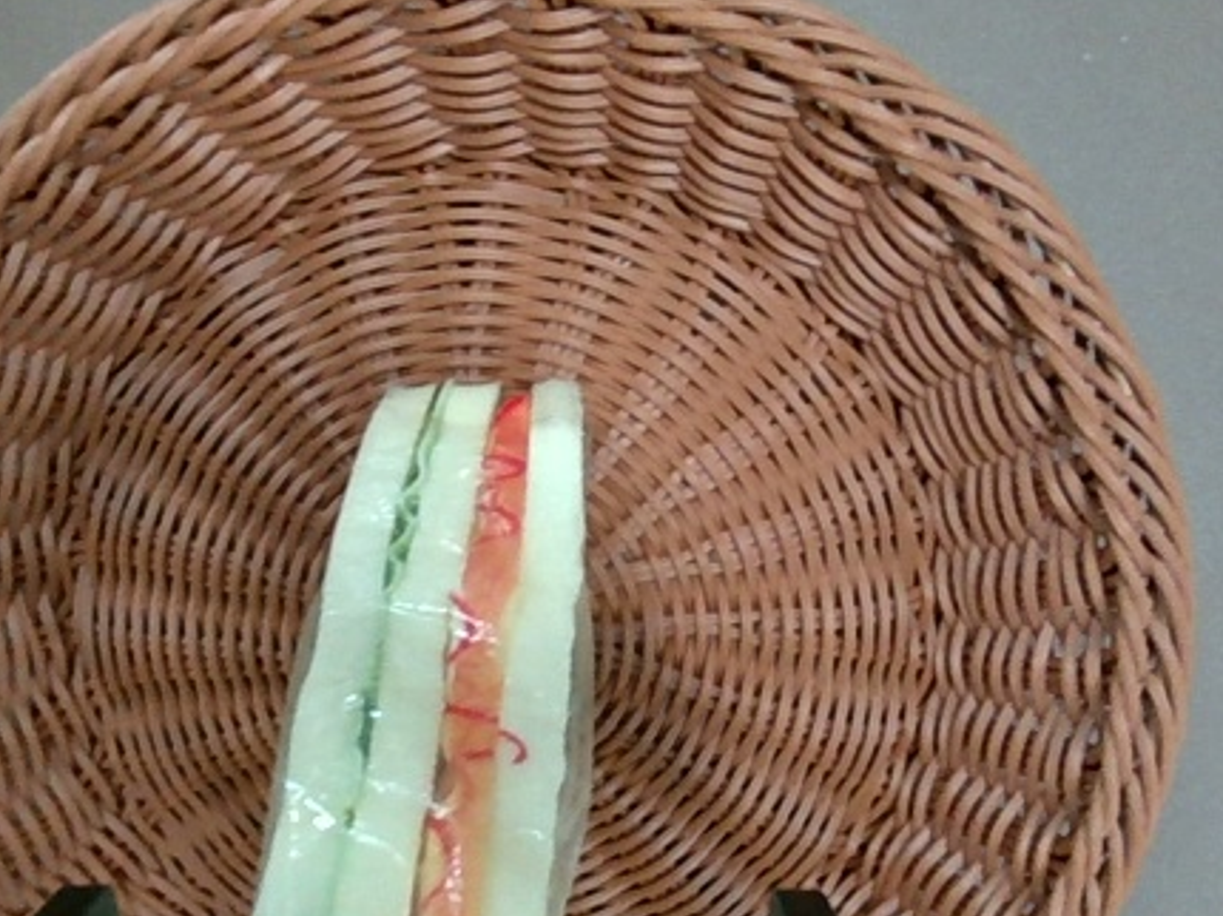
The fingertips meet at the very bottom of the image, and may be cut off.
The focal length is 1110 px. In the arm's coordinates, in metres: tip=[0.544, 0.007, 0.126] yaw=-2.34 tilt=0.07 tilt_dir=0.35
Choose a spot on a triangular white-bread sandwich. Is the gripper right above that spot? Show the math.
Triangular white-bread sandwich: at (430, 797)
Spot straight below the gripper: (469, 847)
Gap right in the image ~ -0.008 m
Gap up in the image ~ 0.006 m
Image right, in the arm's axes = (cos(yaw), sin(yaw)) = (cos(-2.34), sin(-2.34)) = (-0.696, -0.718)
Image up, in the arm's axes = (-sin(yaw), cos(yaw)) = (0.718, -0.696)
Move = gap right * image right + gap up * image up = -0.008 * (-0.696, -0.718) + 0.006 * (0.718, -0.696) = (0.010, 0.002) m
New position = tip + move = (0.544, 0.007) + (0.010, 0.002) = (0.554, 0.009) m
Distance to move = sqrt(0.010**2 + 0.002**2) = 0.010 m
Lined up (within 0.02 m)? 0.010 < 0.02, so yes
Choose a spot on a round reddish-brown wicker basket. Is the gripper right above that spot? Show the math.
Round reddish-brown wicker basket: at (897, 422)
Spot straight below the gripper: (469, 847)
Gap right in the image ~ 0.093 m
Gap up in the image ~ 0.068 m
Image right, in the arm's axes = (cos(yaw), sin(yaw)) = (cos(-2.34), sin(-2.34)) = (-0.696, -0.718)
Image up, in the arm's axes = (-sin(yaw), cos(yaw)) = (0.718, -0.696)
Move = gap right * image right + gap up * image up = 0.093 * (-0.696, -0.718) + 0.068 * (0.718, -0.696) = (-0.016, -0.114) m
New position = tip + move = (0.544, 0.007) + (-0.016, -0.114) = (0.528, -0.107) m
Distance to move = sqrt((-0.016)**2 + (-0.114)**2) = 0.115 m
Lined up (within 0.02 m)? 0.115 >= 0.02, so no
